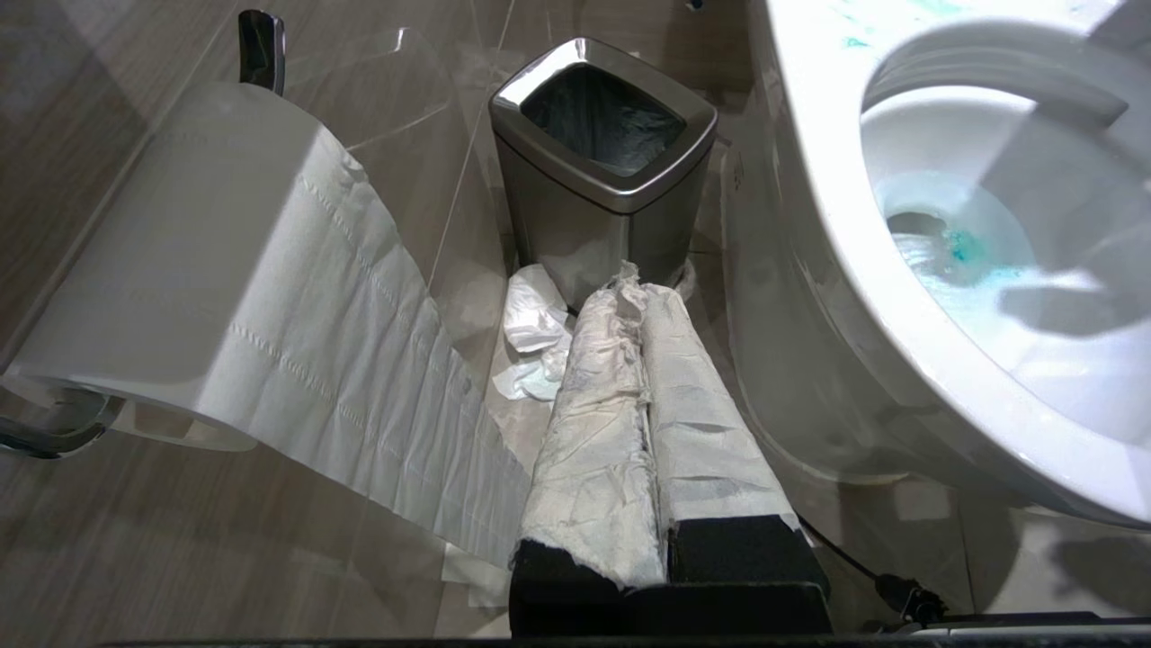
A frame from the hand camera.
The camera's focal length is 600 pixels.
the chrome-rimmed bin physical width = 24.1cm
the toilet paper roll distance from viewpoint = 15.5cm
depth reading for the chrome-rimmed bin = 59.2cm
